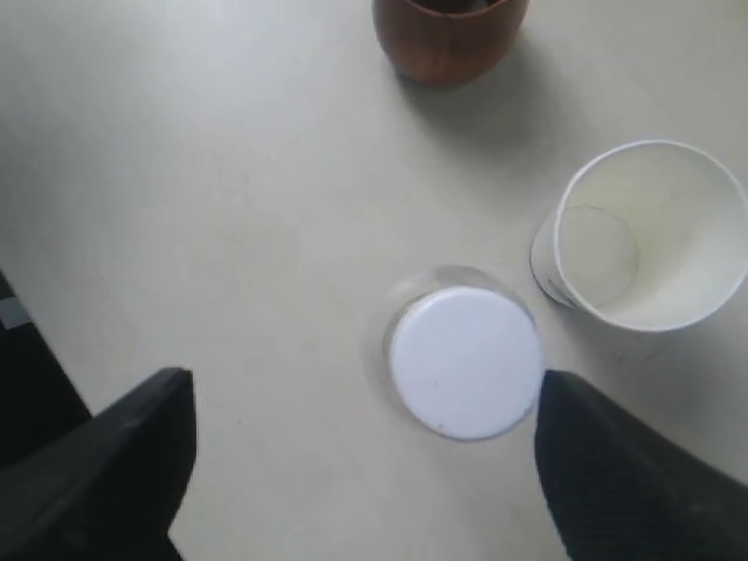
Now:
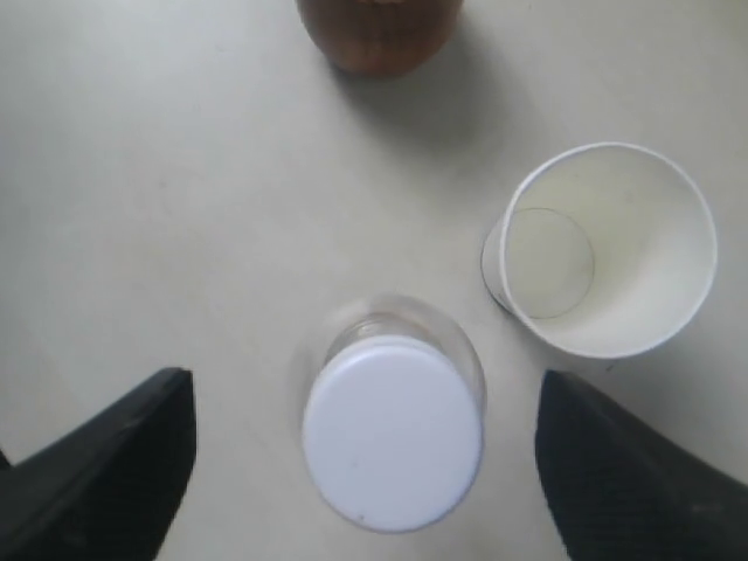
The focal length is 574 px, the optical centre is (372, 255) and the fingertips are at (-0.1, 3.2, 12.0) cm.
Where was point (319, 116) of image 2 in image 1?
[386, 120]
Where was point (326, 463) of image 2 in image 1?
[412, 381]
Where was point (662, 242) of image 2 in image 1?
[704, 236]
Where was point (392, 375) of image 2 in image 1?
[466, 313]
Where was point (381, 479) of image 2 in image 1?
[457, 395]
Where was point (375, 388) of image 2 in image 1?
[451, 323]
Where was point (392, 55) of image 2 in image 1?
[457, 65]
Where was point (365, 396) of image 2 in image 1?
[443, 330]
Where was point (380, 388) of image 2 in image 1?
[456, 323]
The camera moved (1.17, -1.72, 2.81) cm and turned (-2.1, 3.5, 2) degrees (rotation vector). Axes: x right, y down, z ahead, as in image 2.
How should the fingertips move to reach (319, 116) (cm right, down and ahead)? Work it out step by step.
In image 1: (386, 120)
Lens distortion: small
Corrected for the turn = (386, 120) rotated by (2.1, -3.5, -2) degrees = (346, 98)
Shift in x = 346 - 319 = 27 px
Pixels from centre = 346 - 372 = -26 px
Depth = (focal length * move right - pixels from centre * move ahead) / shift = (574 * 1.17 - (-26) * 2.81) / 27 = (671.58 - (-73.06)) / 27 = 744.64 / 27 = 27.6 cm
Right of the camera = (x - centre x) * depth / focal length = (319 - 372) * 27.6 / 574 = -2.5 cm
Down from the camera = (y - centre y) * depth / focal length = (116 - 255) * 27.6 / 574 = -6.7 cm
From the fingertips = (right, down, depth) - fingertips = (-2.5, -6.7, 27.6) - (-0.1, 3.2, 12.0) = (-2.4, -9.9, 15.6) cm
Between the fingers? no
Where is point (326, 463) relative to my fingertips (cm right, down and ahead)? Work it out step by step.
In image 1: (412, 381)
Lens distortion: small
Corrected for the turn = (412, 381) rotated by (2.1, -3.5, -2) degrees = (381, 358)
Shift in y = 358 - 463 = -105 px
Pixels from centre = 358 - 255 = 103 px
Depth = (focal length * move down - pixels from centre * move ahead) / shift = (574 * (-1.72) - 103 * 2.81) / (-105) = (-987.28 - 289.43) / (-105) = -1276.71 / (-105) = 12.2 cm
Right of the camera = (x - centre x) * depth / focal length = (326 - 372) * 12.2 / 574 = -1.0 cm
Down from the camera = (y - centre y) * depth / focal length = (463 - 255) * 12.2 / 574 = 4.4 cm
From the fingertips = (right, down, depth) - fingertips = (-1.0, 4.4, 12.2) - (-0.1, 3.2, 12.0) = (-0.9, 1.2, 0.2) cm
Between the fingers? maybe
